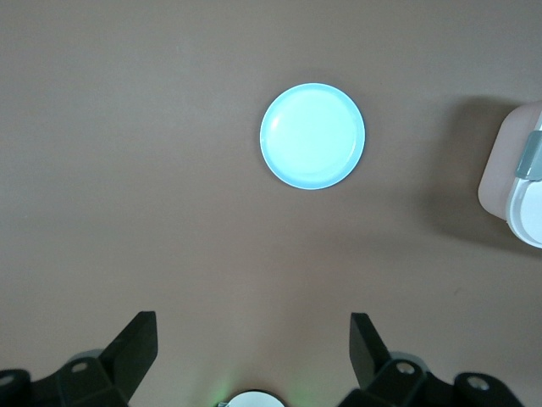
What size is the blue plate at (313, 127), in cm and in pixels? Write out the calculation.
True span ≈ 18.6 cm
Edge pixels: (312, 83), (312, 189)
Apparent span = 189 - 83 = 106 px
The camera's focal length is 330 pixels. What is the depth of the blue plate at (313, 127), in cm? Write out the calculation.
Depth = focal length · true span / apparent span = 330 · 18.6 / 106 = 57.9 cm
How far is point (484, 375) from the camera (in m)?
0.099
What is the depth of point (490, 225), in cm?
60.8
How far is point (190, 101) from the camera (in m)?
0.606
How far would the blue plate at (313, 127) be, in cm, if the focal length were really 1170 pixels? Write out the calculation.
Depth = focal length · true span / apparent span = 1170 · 18.6 / 106 = 205.3 cm
